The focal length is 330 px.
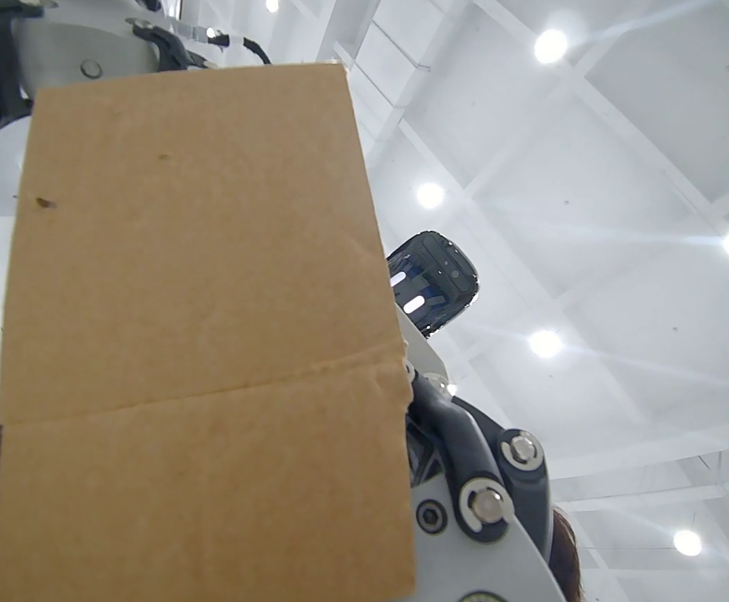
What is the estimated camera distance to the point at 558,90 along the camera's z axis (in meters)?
3.781

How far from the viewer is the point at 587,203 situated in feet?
13.364

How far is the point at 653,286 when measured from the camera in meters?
3.930

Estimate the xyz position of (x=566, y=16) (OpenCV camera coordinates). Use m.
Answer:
(2.354, -3.302, 3.510)

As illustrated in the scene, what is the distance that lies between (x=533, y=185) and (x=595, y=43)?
5.546 feet

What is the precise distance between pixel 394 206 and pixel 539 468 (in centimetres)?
592.1

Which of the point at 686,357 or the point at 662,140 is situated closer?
the point at 662,140

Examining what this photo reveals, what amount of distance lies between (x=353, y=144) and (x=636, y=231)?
199.90 inches

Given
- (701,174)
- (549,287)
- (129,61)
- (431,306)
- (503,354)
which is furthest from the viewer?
(503,354)

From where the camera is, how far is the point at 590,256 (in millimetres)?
4246

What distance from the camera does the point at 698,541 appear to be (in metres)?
4.204

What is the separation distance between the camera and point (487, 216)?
4.810 meters

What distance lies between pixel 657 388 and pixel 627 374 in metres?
0.364

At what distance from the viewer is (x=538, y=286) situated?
4.646 meters

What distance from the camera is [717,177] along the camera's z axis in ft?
10.680

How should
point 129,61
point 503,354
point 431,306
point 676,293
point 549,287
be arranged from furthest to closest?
point 503,354, point 549,287, point 676,293, point 431,306, point 129,61

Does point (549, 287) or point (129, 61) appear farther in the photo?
point (549, 287)

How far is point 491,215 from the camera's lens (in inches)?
187.92

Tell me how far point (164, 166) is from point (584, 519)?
23.192 feet

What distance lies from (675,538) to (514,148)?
5.898m

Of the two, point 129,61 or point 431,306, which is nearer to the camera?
point 129,61

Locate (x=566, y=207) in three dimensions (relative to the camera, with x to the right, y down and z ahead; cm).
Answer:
(262.3, -120.7, 421.1)

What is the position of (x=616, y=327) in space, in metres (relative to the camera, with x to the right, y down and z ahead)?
(3.301, 0.351, 4.295)
